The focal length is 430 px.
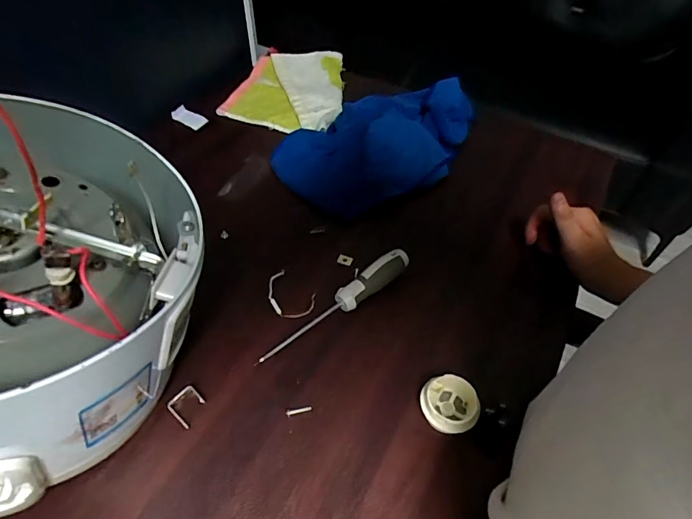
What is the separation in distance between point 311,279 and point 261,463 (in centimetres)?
18.2

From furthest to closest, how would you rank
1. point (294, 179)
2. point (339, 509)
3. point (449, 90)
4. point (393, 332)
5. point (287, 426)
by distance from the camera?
point (449, 90) > point (294, 179) > point (393, 332) > point (287, 426) > point (339, 509)

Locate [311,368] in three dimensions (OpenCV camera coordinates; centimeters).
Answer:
(-3.0, 9.7, 37.9)

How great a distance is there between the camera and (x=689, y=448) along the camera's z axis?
150 mm

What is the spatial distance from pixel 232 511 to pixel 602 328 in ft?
0.95

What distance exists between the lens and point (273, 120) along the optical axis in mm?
649

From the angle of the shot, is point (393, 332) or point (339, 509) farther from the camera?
point (393, 332)

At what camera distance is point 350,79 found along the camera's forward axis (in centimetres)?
76.3

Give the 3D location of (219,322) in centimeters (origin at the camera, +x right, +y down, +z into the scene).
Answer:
(-11.9, 5.9, 40.4)

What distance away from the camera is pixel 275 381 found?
0.37 metres

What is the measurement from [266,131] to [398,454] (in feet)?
1.57

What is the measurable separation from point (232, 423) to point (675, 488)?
28.7 centimetres

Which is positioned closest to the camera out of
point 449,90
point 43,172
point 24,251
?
point 24,251

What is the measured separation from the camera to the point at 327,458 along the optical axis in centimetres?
33.1

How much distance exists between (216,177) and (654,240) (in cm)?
154.9

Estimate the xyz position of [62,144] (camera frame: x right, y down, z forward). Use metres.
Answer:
(-0.201, -0.082, 0.303)

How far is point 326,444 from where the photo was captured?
33.8cm

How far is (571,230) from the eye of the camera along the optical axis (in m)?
0.43

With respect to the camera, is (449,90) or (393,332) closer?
(393,332)

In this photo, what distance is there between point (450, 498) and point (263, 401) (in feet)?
0.53

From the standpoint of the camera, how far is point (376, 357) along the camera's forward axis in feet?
1.30

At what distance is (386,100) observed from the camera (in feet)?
2.07

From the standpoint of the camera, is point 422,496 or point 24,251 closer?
point 24,251
